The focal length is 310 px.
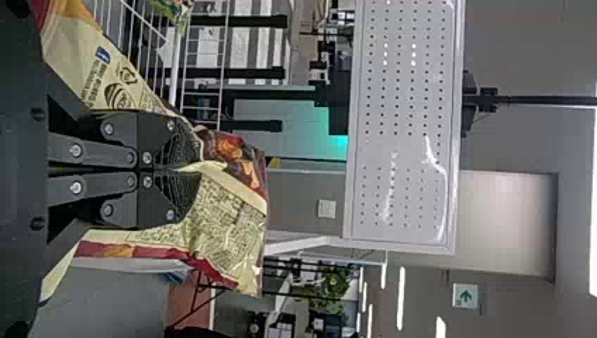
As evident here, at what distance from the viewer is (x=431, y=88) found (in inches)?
21.35

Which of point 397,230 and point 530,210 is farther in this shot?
point 530,210

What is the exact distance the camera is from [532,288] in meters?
2.193

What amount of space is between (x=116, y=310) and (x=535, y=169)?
2955 millimetres

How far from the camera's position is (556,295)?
1970mm

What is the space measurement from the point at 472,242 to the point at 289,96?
1594 millimetres

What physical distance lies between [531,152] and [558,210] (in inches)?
19.73

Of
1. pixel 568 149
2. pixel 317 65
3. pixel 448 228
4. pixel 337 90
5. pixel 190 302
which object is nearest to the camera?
pixel 448 228

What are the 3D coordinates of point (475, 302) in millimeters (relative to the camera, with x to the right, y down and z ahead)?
(1601, 1251, 2819)

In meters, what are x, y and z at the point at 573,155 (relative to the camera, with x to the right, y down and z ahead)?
(1.712, -0.076, 1.916)

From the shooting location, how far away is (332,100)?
4.874 ft

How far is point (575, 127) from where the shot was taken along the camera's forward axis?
193.1 cm

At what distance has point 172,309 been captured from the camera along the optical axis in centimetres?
233.7

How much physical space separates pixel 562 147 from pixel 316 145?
64.92 inches

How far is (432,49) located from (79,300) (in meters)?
1.844

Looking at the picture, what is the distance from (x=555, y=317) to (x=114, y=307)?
2725mm

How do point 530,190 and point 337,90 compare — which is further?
point 530,190

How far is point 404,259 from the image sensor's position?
212.9 cm

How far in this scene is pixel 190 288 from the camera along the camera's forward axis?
8.057ft

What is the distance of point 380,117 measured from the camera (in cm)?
54.7

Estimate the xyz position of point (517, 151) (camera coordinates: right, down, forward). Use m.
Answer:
(1.753, -0.133, 2.480)

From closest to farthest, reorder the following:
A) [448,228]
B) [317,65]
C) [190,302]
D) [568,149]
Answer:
[448,228] → [568,149] → [190,302] → [317,65]
